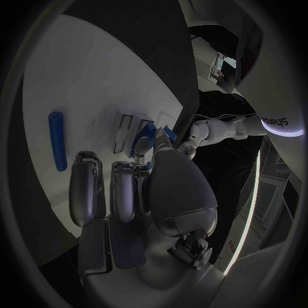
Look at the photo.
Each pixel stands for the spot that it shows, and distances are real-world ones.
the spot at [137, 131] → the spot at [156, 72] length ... 3.6 inches
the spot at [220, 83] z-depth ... 41.9 inches
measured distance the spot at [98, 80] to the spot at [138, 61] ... 2.3 inches
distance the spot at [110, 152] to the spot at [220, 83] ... 74.3 inches
